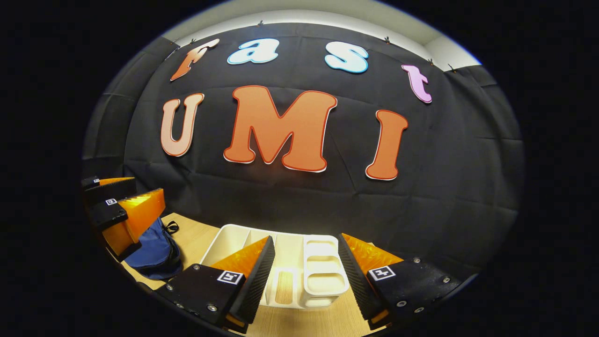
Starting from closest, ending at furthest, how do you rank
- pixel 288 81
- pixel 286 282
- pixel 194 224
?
pixel 286 282 < pixel 288 81 < pixel 194 224

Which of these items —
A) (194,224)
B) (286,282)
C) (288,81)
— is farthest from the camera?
(194,224)

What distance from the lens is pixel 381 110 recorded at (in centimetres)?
46.8

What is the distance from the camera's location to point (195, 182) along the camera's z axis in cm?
52.6

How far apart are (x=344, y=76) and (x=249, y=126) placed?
427 mm

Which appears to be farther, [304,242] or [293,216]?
[293,216]

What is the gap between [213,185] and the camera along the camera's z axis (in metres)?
0.535

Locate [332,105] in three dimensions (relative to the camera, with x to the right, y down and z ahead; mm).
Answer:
(113, -267, 464)

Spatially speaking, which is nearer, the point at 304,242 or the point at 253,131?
the point at 304,242

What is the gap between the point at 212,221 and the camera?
0.593 m

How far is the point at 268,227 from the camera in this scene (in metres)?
0.577

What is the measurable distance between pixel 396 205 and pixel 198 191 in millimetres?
864

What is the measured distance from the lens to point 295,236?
0.401 metres

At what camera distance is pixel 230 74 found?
0.435 meters

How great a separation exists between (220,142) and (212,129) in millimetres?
72

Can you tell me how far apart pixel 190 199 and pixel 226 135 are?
0.399 metres

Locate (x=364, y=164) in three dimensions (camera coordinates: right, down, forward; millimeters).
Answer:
(230, -35, 504)

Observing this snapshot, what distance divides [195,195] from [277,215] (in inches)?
15.42

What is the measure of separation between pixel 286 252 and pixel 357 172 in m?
0.397

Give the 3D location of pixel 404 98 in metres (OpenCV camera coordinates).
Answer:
(0.460, -0.374, 0.459)

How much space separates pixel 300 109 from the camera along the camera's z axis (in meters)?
0.465

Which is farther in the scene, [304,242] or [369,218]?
[369,218]

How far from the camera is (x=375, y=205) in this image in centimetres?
53.6
